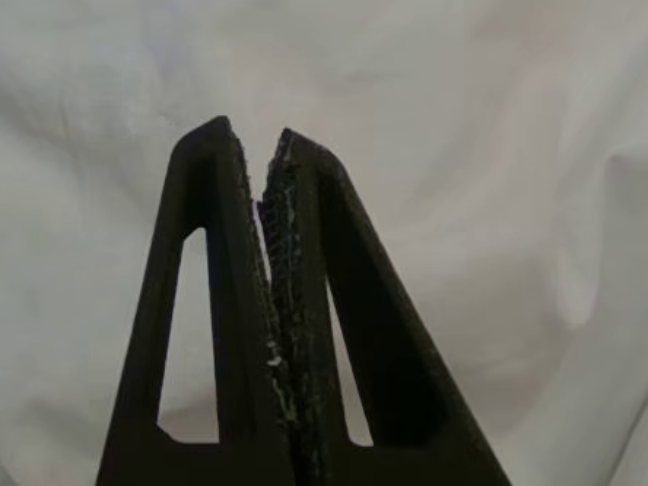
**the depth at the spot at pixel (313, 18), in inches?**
approx. 9.1in

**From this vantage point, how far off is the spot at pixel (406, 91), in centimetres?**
approx. 23.9cm

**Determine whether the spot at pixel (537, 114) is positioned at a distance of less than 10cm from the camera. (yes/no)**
no

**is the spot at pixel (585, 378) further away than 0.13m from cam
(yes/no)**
yes

